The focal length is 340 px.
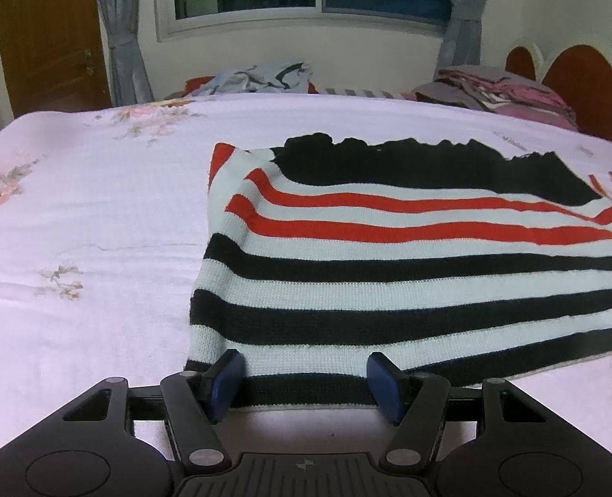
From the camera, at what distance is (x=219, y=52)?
5.195ft

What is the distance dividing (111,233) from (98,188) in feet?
0.318

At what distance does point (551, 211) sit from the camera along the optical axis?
0.244 meters

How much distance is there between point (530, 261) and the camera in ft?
0.651

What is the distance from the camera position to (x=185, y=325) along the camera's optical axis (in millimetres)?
168

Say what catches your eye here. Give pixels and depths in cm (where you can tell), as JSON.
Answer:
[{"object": "flowered bedspread", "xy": [80, 220], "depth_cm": 24.4}, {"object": "striped sweater", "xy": [418, 257], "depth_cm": 20.1}, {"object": "wooden door", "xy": [50, 37]}]

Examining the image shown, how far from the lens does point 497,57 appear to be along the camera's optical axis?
5.210 feet

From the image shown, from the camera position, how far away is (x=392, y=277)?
189 mm

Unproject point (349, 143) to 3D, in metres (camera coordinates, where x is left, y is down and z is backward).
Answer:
(-0.044, -0.107, -0.326)

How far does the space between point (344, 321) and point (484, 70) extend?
139.0cm

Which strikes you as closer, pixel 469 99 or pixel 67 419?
pixel 67 419

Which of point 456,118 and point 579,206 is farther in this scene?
point 456,118

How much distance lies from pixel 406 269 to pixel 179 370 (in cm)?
13.8

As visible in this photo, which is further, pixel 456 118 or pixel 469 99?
pixel 469 99

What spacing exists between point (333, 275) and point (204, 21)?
192.0 centimetres

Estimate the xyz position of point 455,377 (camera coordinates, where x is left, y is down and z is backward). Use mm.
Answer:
(-74, 62, -144)

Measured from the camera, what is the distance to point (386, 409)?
0.359 ft

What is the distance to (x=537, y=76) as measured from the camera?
1326 mm
